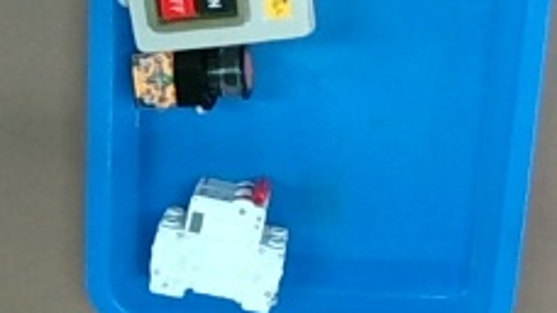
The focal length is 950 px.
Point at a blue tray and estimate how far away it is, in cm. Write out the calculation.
Position in the image: (384, 123)
Edges: (89, 51), (537, 90)
Apparent span = sqrt((537 - 89)^2 + (90 - 51)^2) = 450 px
Physical span ≈ 26.2 cm
Distance = focal length * physical span / apparent span = 950 * 26.2 / 450 = 55.3 cm
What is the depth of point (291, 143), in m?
0.592
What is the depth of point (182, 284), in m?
0.570
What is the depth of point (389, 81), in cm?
58.6
